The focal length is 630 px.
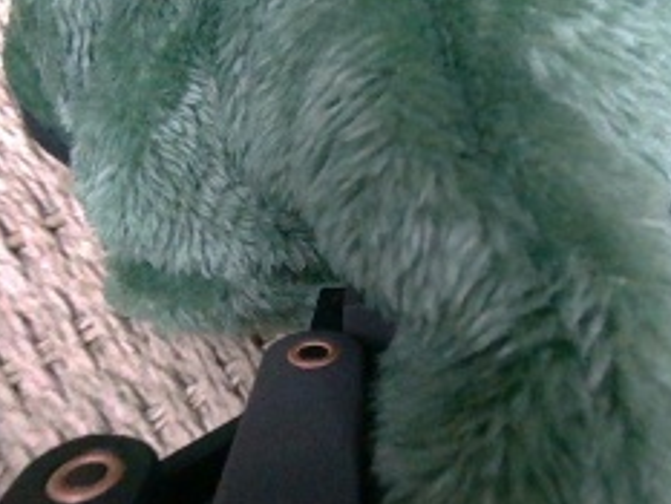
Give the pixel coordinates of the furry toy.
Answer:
(444, 99)

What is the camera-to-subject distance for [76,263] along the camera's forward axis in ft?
0.526

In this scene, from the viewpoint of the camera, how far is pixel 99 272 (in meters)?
0.159

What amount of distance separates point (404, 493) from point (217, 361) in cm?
9.9

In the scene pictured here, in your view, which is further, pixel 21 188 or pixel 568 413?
pixel 21 188

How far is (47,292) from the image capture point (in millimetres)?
162

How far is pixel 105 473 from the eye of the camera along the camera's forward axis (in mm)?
68

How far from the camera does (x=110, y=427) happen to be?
160 mm

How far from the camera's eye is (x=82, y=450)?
0.236 ft

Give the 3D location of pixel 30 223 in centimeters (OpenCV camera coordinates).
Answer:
(-7.3, -0.7, 16.2)

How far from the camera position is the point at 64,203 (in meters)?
0.161

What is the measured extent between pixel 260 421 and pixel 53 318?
110mm

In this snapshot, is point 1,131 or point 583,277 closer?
point 583,277

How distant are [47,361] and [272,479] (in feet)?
0.391

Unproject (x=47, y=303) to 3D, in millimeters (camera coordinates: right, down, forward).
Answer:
(-69, 12, 162)

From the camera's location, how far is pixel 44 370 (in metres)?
0.163

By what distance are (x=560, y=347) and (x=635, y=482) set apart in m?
0.013
